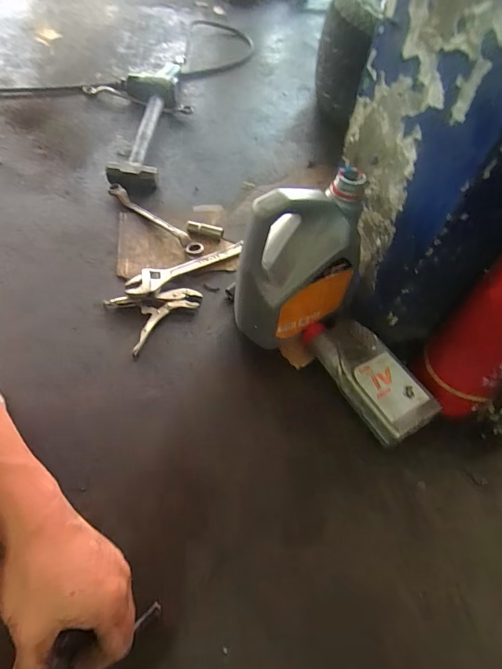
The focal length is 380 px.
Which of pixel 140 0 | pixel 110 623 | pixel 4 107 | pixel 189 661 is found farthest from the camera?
pixel 140 0

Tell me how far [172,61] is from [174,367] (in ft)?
3.76

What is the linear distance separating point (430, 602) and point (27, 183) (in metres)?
1.13

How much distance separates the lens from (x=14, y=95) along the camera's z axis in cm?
109.9

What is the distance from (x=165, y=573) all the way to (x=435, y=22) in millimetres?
723

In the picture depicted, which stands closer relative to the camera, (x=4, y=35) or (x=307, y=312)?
(x=307, y=312)

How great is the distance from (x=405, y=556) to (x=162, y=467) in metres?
0.36

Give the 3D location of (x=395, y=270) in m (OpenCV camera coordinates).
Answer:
(0.213, -0.095, 0.559)

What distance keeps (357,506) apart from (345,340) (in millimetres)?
254

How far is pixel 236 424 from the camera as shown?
0.59 m

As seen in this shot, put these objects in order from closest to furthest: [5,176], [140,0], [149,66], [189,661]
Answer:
[189,661], [5,176], [149,66], [140,0]

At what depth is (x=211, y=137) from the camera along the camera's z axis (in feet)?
3.41

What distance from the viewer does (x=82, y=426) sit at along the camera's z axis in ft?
1.85

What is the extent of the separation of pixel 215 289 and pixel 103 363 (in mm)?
252

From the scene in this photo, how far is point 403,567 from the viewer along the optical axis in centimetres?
51.3

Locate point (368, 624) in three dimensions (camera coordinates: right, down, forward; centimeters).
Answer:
(14.9, 36.8, 48.0)

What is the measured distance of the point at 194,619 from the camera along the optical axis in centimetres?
46.2

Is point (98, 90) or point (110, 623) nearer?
point (110, 623)

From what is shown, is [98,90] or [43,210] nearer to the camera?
[43,210]

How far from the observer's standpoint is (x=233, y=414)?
0.60 metres

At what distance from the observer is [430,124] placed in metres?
0.45

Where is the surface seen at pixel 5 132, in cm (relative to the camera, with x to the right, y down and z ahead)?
(-65.4, -53.7, 100.8)

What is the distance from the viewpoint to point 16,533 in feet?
0.91
